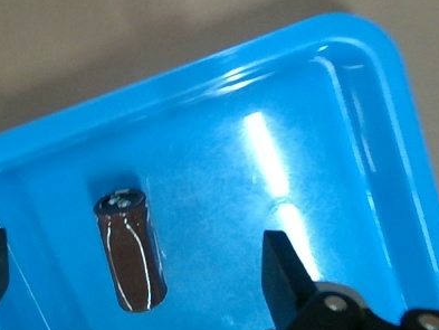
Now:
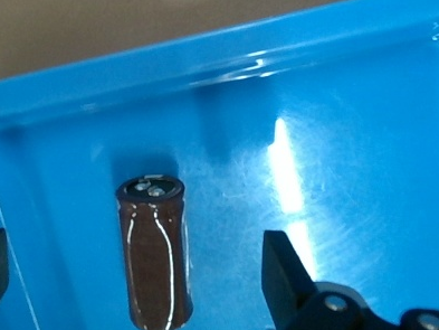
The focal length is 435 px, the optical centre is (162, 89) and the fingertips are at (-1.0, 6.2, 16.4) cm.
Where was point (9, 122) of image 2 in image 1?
[5, 166]
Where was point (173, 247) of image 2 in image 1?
[143, 244]
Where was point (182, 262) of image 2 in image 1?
[152, 255]
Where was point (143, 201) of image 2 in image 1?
[115, 212]
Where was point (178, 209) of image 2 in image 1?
[143, 214]
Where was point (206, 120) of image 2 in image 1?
[158, 141]
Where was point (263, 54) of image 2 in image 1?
[197, 86]
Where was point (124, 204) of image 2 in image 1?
[101, 216]
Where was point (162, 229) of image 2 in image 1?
[133, 232]
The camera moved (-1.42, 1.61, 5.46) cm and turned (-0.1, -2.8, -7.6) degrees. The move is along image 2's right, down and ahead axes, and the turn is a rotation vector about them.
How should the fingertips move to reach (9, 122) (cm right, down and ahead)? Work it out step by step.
Same point in image 1: (5, 166)
Lens distortion: small
With the camera's turn undone = (5, 166) rotated by (0.1, 2.8, 7.6) degrees = (20, 144)
Parallax in y = 144 − 122 = 22 px
Pixels from centre = 144 − 89 = 55 px
Depth = (focal length × move down − pixels from centre × move ahead) ÷ parallax = (435 × 1.61 − 55 × 5.46) ÷ 22 = (700.35 − 300.3) ÷ 22 = 400.05 ÷ 22 = 18.2 cm
Right of the camera = (x − centre x) × depth ÷ focal length = (9 − 162) × 18.2 ÷ 435 = -6.4 cm
Down from the camera = (y − centre y) × depth ÷ focal length = (122 − 89) × 18.2 ÷ 435 = 1.4 cm
From the fingertips = (right, down, depth) − fingertips = (-6.4, 1.4, 18.2) − (-1.0, 6.2, 16.4) = (-5.4, -4.8, 1.8) cm
Would closing now pinch that exact spot? no
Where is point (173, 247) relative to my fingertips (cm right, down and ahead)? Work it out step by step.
Same point in image 1: (143, 244)
Lens distortion: small
With the camera's turn undone = (143, 244) rotated by (0.1, 2.8, 7.6) degrees = (144, 240)
Parallax in x = 144 − 173 = -29 px
Pixels from centre = 144 − 162 = -18 px
Depth = (focal length × move right − pixels from centre × move ahead) ÷ parallax = (435 × (-1.42) − (-18) × 5.46) ÷ (-29) = (-617.7 − (-98.28)) ÷ (-29) = -519.42 ÷ (-29) = 17.9 cm
Right of the camera = (x − centre x) × depth ÷ focal length = (173 − 162) × 17.9 ÷ 435 = 0.5 cm
Down from the camera = (y − centre y) × depth ÷ focal length = (247 − 89) × 17.9 ÷ 435 = 6.5 cm
From the fingertips = (right, down, depth) − fingertips = (0.5, 6.5, 17.9) − (-1.0, 6.2, 16.4) = (1.5, 0.3, 1.5) cm
Would closing now pinch that exact spot? maybe
